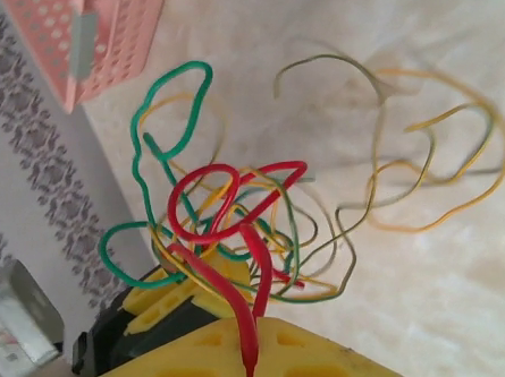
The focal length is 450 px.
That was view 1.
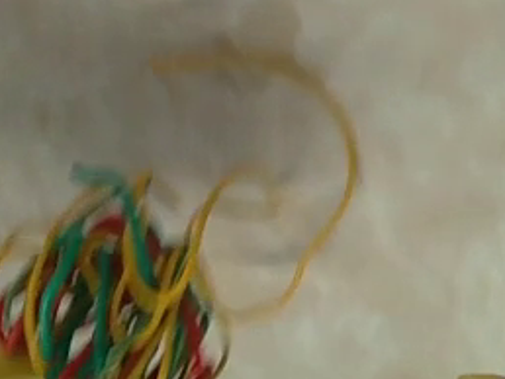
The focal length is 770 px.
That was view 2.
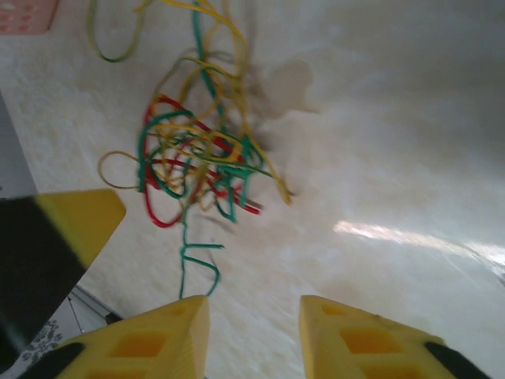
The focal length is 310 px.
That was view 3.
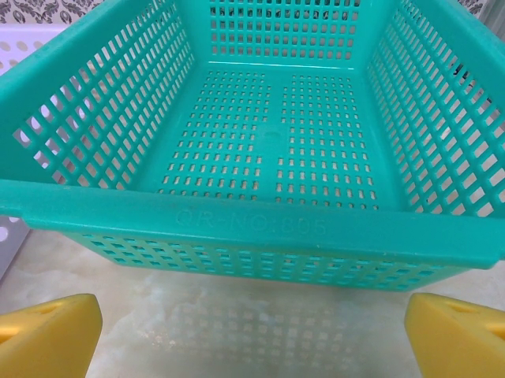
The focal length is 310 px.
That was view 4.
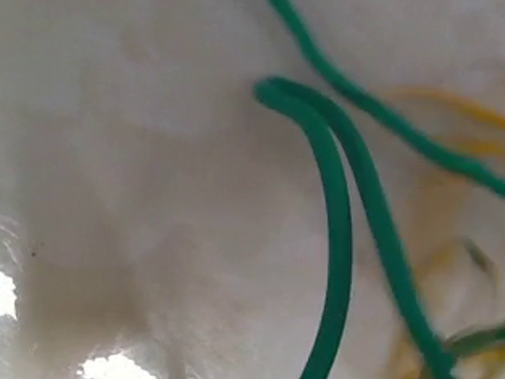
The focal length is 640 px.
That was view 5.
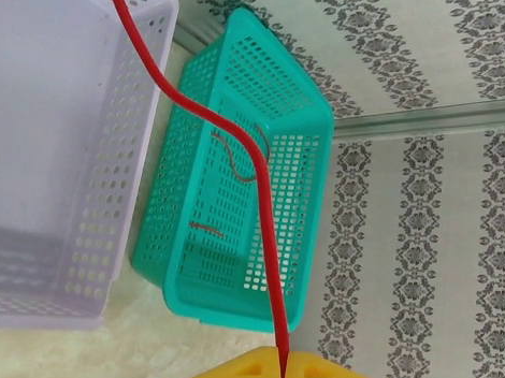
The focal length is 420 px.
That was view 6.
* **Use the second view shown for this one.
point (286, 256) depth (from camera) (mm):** 254
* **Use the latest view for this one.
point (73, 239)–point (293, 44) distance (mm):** 387
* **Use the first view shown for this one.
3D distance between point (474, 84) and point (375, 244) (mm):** 125
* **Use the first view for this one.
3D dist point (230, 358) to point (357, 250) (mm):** 241
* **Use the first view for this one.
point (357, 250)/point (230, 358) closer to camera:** point (230, 358)
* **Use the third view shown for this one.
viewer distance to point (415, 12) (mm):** 111
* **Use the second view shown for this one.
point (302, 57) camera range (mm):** 220
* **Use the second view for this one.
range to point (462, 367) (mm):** 216
